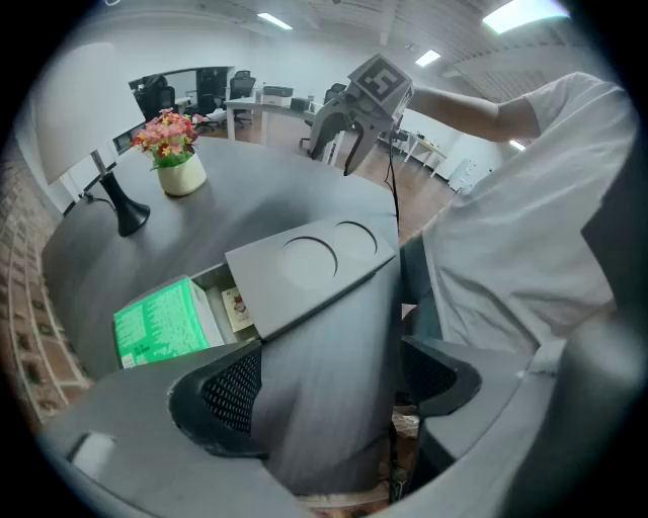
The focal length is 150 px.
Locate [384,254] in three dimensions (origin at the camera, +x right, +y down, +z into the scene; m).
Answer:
(0.092, -0.010, 0.237)

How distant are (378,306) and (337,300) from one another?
0.078 meters

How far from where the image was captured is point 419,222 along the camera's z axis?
222.0 cm

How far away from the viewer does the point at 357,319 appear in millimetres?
244

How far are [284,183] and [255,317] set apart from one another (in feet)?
1.221

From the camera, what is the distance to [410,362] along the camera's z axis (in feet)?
0.224

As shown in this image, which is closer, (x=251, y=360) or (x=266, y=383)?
(x=251, y=360)

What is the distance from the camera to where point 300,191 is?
387mm

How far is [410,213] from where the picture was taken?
7.468ft

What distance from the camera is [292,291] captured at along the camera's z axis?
17.1 centimetres

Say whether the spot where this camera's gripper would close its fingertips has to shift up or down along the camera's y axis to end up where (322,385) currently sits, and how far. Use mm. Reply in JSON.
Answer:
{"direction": "down", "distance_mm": 124}

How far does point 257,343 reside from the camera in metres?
0.076

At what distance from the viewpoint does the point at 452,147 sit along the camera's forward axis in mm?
3344

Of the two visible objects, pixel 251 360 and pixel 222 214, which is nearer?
pixel 251 360

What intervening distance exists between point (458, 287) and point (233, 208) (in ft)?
1.569

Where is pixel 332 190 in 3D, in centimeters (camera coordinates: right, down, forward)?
(1.7, -20.6, 42.7)

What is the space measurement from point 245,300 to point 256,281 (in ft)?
0.083

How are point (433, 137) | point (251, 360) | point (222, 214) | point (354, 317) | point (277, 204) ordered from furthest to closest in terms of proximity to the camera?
1. point (433, 137)
2. point (277, 204)
3. point (222, 214)
4. point (354, 317)
5. point (251, 360)

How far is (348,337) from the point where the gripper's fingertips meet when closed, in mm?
136

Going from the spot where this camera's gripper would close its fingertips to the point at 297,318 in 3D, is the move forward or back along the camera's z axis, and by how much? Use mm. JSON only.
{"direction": "forward", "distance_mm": 48}

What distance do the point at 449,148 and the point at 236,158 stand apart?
6.121 m

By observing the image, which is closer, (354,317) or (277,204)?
(354,317)

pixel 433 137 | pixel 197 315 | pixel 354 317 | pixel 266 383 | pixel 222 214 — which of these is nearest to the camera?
pixel 197 315

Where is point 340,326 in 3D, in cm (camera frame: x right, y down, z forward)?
(2.2, 10.5, 23.1)

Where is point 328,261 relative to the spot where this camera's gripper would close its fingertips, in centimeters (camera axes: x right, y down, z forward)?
(-0.6, -5.2, 9.5)

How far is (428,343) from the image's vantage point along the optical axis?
65mm

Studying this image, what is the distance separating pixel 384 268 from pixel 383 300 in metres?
0.074
